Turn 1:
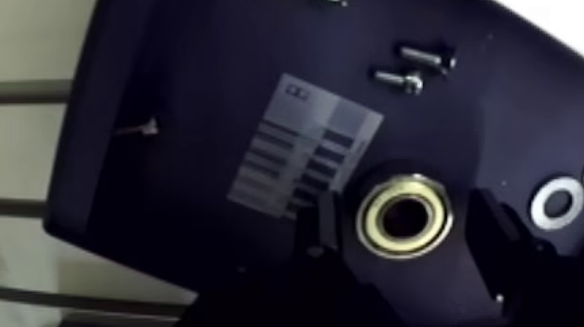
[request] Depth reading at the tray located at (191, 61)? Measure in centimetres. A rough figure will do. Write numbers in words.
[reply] Sixteen centimetres
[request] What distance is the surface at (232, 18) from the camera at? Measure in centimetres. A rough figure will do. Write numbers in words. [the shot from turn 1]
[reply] Fifteen centimetres
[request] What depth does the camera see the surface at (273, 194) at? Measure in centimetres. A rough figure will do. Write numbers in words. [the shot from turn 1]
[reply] Eighteen centimetres
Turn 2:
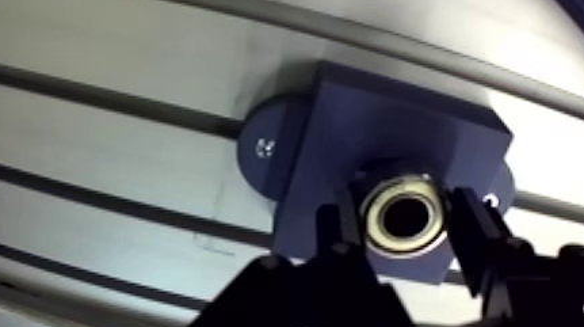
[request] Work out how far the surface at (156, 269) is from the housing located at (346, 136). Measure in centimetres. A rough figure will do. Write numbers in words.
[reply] Twelve centimetres
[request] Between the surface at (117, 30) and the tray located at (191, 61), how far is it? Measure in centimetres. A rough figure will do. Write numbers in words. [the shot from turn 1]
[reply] Three centimetres
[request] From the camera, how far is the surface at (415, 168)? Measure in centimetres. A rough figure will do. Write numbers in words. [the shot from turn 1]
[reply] Eighteen centimetres
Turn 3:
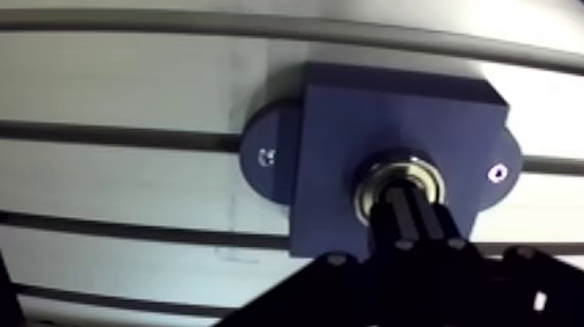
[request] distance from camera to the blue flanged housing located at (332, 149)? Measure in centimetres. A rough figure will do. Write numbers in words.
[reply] Nineteen centimetres
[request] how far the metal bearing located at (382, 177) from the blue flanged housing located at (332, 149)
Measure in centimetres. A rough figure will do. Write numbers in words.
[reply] Two centimetres
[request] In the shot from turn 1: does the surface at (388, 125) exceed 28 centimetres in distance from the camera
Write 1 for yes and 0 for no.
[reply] 0
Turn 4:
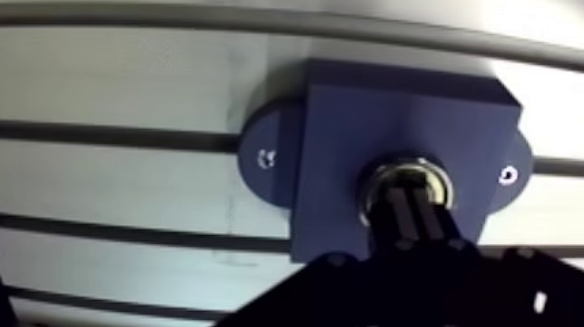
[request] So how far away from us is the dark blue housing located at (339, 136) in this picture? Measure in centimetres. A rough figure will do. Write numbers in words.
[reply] Seventeen centimetres
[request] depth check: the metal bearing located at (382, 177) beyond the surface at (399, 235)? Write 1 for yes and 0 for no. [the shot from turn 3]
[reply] 1
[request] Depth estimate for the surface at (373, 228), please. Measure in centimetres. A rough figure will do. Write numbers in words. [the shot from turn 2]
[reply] Eighteen centimetres
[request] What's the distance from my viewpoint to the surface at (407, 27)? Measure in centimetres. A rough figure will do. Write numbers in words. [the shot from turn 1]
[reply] Sixteen centimetres
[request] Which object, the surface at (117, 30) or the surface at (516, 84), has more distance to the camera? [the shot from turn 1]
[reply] The surface at (516, 84)
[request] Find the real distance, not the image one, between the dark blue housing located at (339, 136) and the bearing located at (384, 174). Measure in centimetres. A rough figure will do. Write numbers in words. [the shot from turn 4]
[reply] Two centimetres
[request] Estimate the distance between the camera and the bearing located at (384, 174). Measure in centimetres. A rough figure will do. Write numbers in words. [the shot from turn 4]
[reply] Seventeen centimetres
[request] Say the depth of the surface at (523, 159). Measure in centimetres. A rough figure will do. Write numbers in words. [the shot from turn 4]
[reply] Twenty centimetres
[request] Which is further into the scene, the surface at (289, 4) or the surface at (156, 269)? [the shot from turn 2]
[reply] The surface at (156, 269)
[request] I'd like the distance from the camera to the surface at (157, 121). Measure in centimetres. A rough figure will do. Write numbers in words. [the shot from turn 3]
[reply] Twenty centimetres
